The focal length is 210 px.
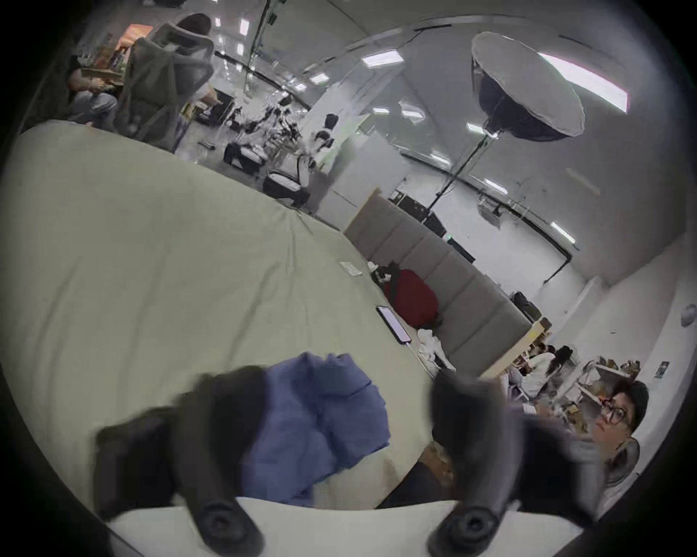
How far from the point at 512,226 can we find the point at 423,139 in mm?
4522

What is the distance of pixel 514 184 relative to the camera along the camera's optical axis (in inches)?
175.80

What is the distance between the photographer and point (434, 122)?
5.408 metres

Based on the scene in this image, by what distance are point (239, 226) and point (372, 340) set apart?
48.6 centimetres

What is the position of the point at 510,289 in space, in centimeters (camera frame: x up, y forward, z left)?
(-28.6, 466.7, -454.1)

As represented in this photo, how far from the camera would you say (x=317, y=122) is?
4321 mm

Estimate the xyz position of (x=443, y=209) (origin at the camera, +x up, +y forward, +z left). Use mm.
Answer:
(2265, 6039, -3055)

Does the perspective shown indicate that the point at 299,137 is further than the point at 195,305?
Yes

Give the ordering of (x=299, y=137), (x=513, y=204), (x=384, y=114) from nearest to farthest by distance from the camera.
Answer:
(x=299, y=137) < (x=513, y=204) < (x=384, y=114)

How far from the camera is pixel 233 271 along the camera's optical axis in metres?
0.374

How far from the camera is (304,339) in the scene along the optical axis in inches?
14.62

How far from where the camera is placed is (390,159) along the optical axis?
2.979 metres

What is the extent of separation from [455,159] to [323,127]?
601.2cm

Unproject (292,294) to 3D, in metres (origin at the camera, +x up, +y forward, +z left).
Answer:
(-0.035, 0.459, 0.129)

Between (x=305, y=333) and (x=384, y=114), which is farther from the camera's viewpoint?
(x=384, y=114)

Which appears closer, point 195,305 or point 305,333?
point 195,305

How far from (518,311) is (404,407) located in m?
0.623

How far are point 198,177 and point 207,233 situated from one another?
15.57 inches

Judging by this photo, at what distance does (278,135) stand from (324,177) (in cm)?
111.8

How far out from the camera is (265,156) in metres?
3.350

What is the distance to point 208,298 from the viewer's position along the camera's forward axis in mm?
281

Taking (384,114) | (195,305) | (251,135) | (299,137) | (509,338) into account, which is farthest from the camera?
(384,114)

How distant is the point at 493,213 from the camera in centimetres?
519.5
